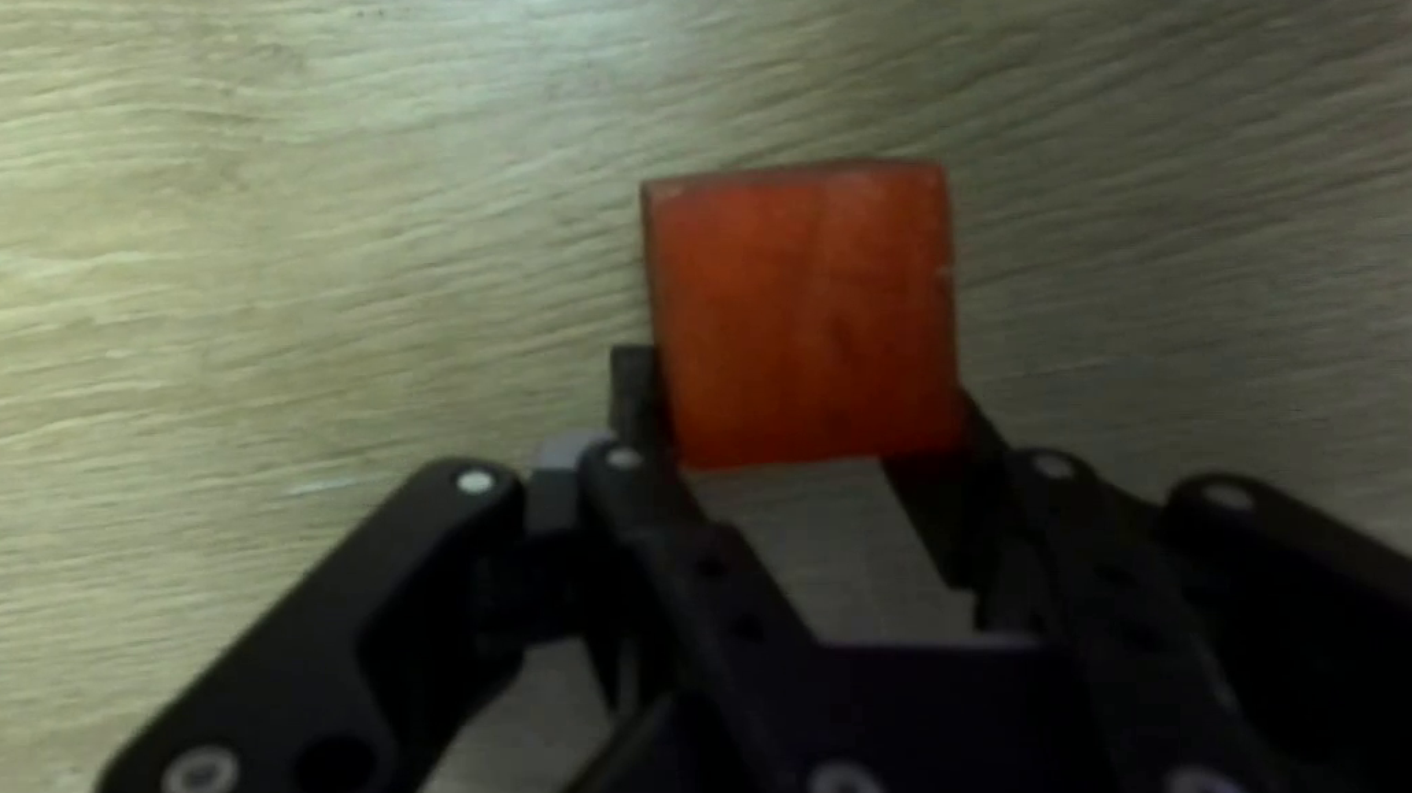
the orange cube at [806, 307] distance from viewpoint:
5.5 in.
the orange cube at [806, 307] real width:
1.6 in.
